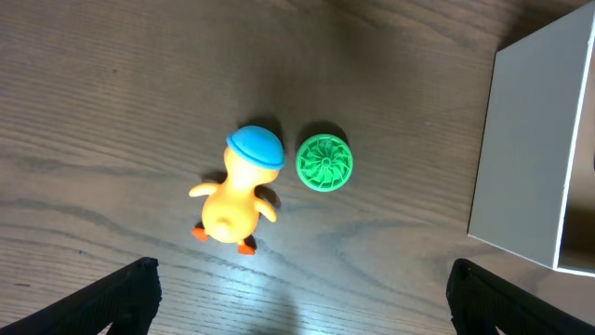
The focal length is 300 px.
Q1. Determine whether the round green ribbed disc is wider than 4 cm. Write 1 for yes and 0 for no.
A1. 1

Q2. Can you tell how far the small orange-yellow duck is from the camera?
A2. approximately 25.4 cm

